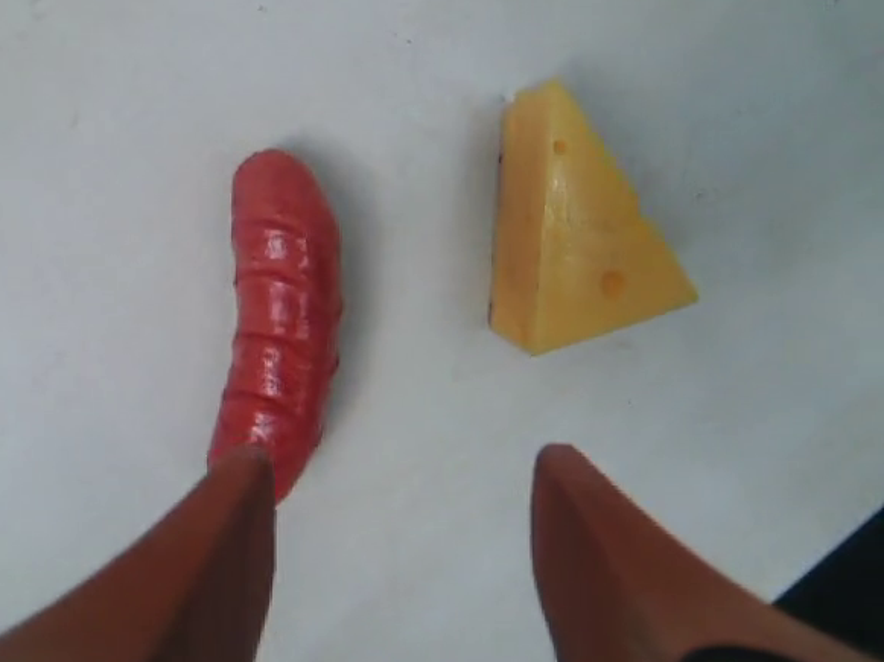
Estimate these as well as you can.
Query: Once the image is turned upside down by a half-turn rotation, is the cheese on the right or left of the sausage?
Result: left
Query: To tow the sausage over to the cheese, which way should the robot drag it, right or left?
Result: right
